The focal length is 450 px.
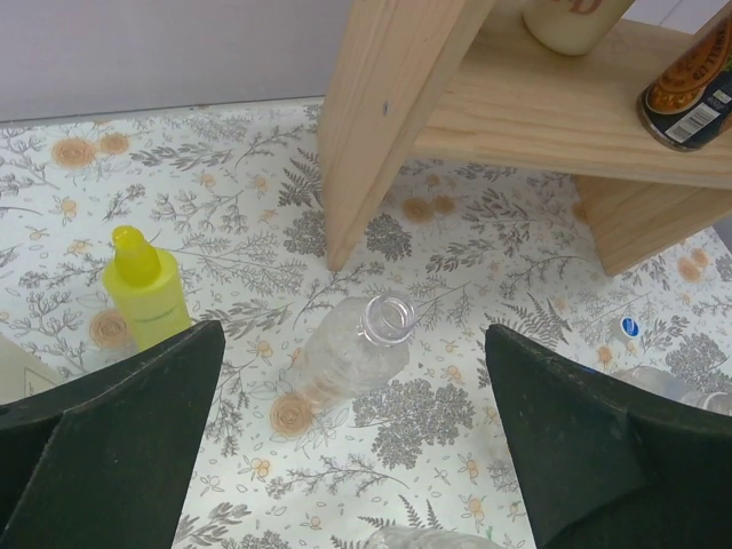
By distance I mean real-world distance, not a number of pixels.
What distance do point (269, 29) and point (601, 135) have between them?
1.189 ft

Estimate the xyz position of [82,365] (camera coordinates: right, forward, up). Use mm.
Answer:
(-241, 391, -76)

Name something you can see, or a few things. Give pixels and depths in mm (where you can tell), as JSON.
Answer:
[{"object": "yellow squeeze bottle", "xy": [143, 292], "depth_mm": 267}, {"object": "slim clear bottle", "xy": [360, 356]}]

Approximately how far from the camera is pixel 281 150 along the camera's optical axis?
0.54m

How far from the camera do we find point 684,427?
6.8 centimetres

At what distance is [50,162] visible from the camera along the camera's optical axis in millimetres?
458

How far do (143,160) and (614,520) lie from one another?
1.721 ft

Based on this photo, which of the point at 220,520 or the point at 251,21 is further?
the point at 251,21

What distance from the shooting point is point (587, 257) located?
60.6 centimetres

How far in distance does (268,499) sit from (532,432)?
338 millimetres

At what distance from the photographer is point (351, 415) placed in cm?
43.6

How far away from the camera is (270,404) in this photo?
420 mm

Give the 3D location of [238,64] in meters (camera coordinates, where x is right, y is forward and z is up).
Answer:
(-0.139, 0.521, 0.250)

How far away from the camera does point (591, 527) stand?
0.274 ft

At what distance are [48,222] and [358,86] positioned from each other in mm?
325

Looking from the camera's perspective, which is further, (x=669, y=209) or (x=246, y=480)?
(x=669, y=209)

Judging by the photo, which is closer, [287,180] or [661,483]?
[661,483]

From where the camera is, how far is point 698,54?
13.79 inches
